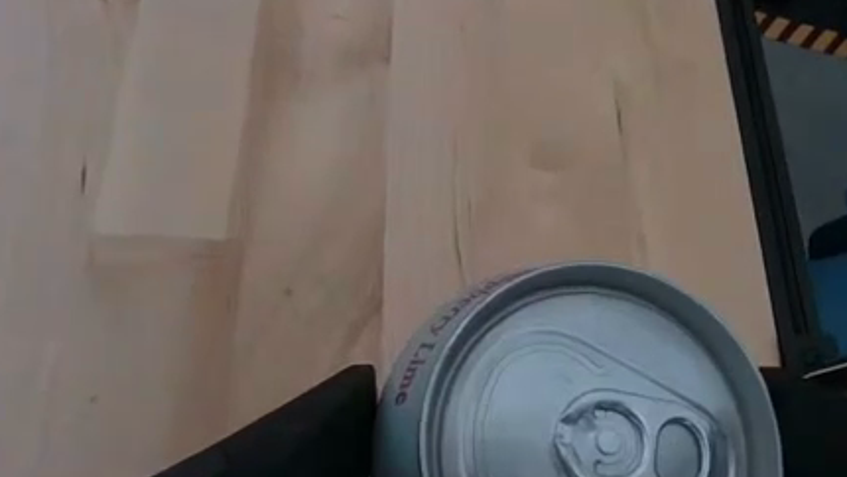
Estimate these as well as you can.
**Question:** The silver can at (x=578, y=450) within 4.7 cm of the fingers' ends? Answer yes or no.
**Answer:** yes

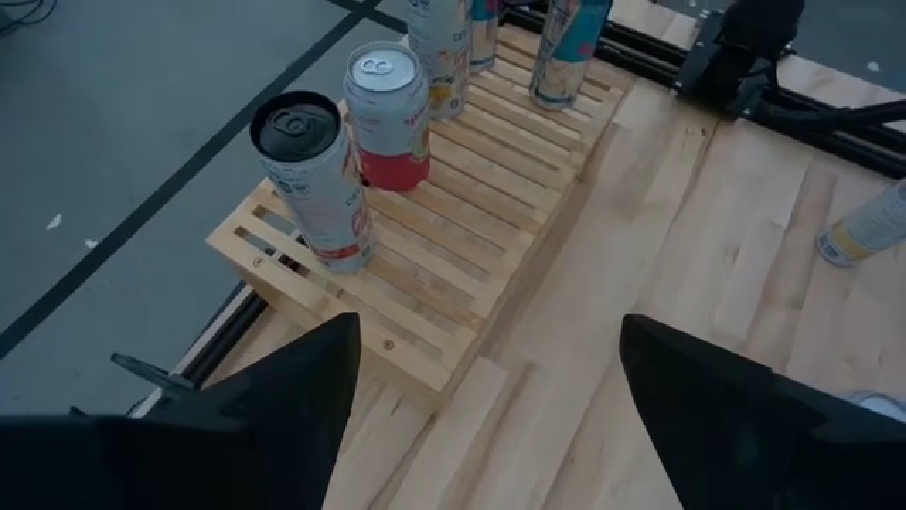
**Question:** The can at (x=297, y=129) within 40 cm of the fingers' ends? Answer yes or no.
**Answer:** yes

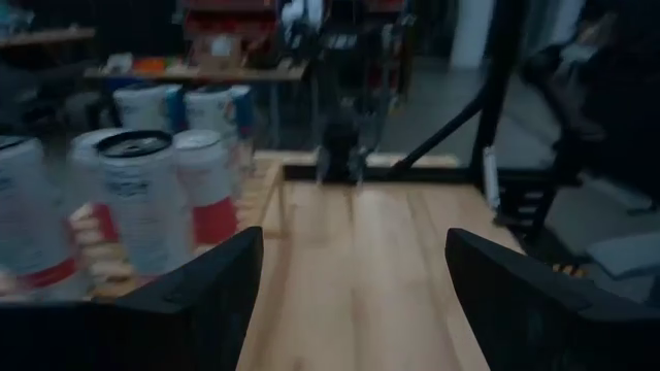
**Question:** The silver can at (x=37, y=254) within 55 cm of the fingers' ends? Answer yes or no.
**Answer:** yes

